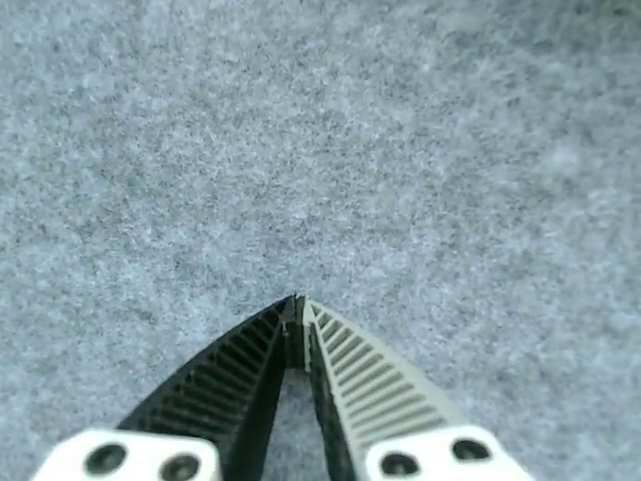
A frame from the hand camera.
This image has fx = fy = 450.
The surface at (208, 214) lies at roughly 13.3 centimetres from the camera.
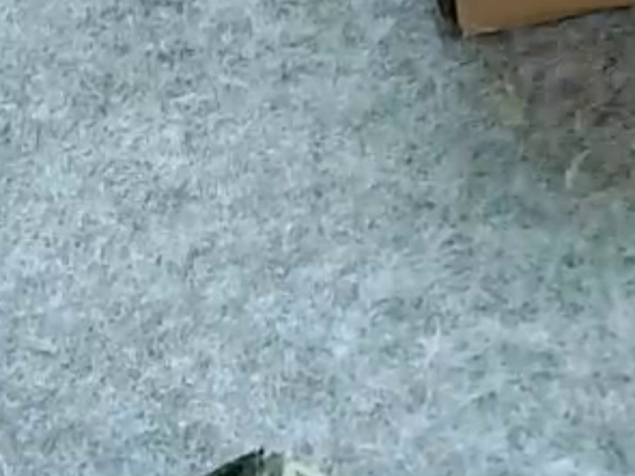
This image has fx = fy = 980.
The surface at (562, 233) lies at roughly 13.7 centimetres from the camera.
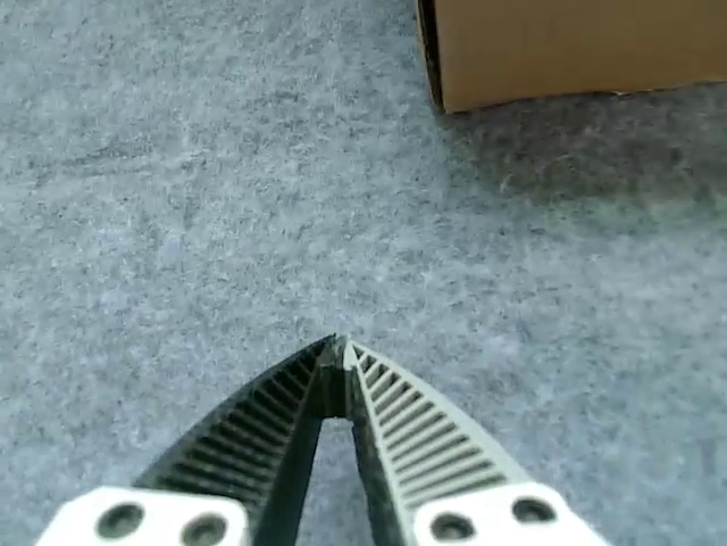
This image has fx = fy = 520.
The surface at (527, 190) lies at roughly 13.9 centimetres from the camera.
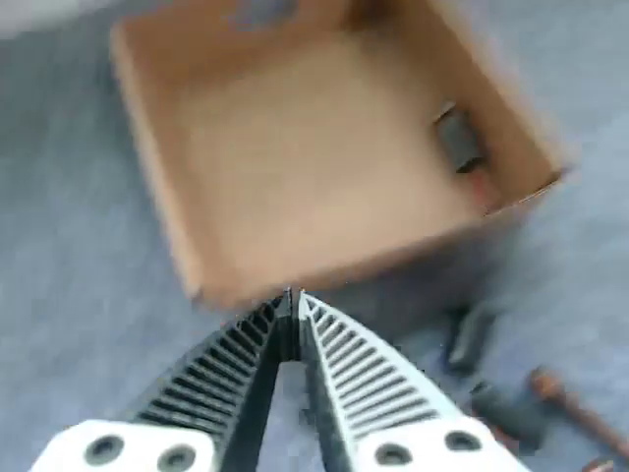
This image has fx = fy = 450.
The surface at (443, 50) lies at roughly 24.3 centimetres from the camera.
